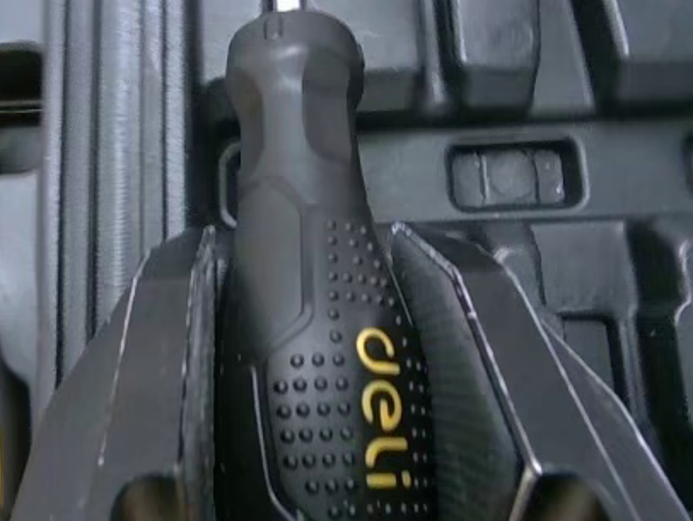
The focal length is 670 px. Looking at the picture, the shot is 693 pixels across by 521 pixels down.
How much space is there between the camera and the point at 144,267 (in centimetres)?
7.6

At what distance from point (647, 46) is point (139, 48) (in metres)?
0.088

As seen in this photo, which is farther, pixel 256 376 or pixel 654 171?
pixel 654 171

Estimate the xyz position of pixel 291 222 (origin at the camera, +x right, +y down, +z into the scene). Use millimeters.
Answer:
(-7, -5, 82)

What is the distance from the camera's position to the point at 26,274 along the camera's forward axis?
0.346 ft

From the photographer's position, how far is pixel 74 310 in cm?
10.3

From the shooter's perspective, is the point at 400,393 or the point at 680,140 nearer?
the point at 400,393

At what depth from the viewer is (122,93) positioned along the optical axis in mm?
106

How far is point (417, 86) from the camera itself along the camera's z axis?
4.79 inches

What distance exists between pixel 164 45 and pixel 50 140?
25 millimetres

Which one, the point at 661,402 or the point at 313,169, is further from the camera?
the point at 661,402

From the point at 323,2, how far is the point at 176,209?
46 millimetres

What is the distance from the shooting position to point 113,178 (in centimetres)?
10.5

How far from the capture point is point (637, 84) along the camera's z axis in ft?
0.405

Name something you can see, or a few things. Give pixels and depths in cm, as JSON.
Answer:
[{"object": "screwdriver", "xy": [309, 339], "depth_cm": 7.5}]

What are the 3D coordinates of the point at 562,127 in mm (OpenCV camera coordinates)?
(40, -25, 129)

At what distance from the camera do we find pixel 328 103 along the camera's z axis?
90 mm

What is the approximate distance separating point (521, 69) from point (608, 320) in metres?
0.047
